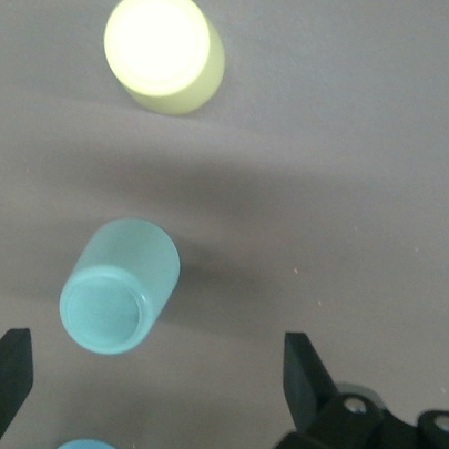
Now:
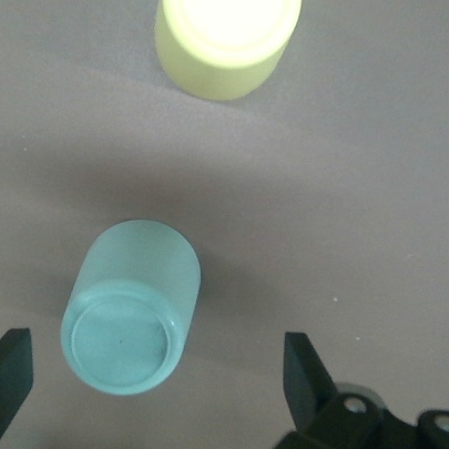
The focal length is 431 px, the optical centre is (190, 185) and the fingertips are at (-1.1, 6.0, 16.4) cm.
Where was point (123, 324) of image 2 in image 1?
[104, 299]
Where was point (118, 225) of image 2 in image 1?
[108, 224]
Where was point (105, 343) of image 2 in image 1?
[92, 313]
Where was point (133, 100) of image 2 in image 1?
[108, 121]
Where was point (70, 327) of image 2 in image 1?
[65, 303]
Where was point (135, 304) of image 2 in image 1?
[114, 283]
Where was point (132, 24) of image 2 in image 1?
[99, 60]
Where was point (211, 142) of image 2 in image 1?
[175, 149]
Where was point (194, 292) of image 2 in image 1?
[172, 275]
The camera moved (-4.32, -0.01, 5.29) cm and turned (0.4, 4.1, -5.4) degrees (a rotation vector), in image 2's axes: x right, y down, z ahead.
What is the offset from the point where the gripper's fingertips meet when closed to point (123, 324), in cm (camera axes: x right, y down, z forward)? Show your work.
Match in image 1: (104, 299)
Lens distortion: small
With the camera's turn undone = (104, 299) rotated by (-0.4, -4.1, 5.4) degrees = (60, 294)
Shift in x = 60 - 123 = -63 px
Pixels from centre = 60 - 190 = -130 px
Depth = (focal length × move right - pixels from centre × move ahead) / shift = (431 × (-4.32) - (-130) × 5.29) / (-63) = (-1861.92 - (-687.7)) / (-63) = -1174.22 / (-63) = 18.6 cm
Right of the camera = (x - centre x) × depth / focal length = (123 - 190) × 18.6 / 431 = -2.9 cm
Down from the camera = (y - centre y) × depth / focal length = (324 - 185) × 18.6 / 431 = 6.0 cm
From the fingertips = (right, down, depth) - fingertips = (-2.9, 6.0, 18.6) - (-1.1, 6.0, 16.4) = (-1.8, 0.0, 2.2) cm
Between the fingers? no
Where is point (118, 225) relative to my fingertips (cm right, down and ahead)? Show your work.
Match in image 1: (108, 224)
Lens distortion: small
With the camera's turn undone = (108, 224) rotated by (-0.4, -4.1, 5.4) degrees = (72, 218)
Shift in x = 72 - 118 = -46 px
Pixels from centre = 72 - 190 = -118 px
Depth = (focal length × move right - pixels from centre × move ahead) / shift = (431 × (-4.32) - (-118) × 5.29) / (-46) = (-1861.92 - (-624.22)) / (-46) = -1237.7 / (-46) = 26.9 cm
Right of the camera = (x - centre x) × depth / focal length = (118 - 190) × 26.9 / 431 = -4.5 cm
Down from the camera = (y - centre y) × depth / focal length = (225 - 185) × 26.9 / 431 = 2.5 cm
From the fingertips = (right, down, depth) - fingertips = (-4.5, 2.5, 26.9) - (-1.1, 6.0, 16.4) = (-3.4, -3.5, 10.5) cm
Between the fingers? no
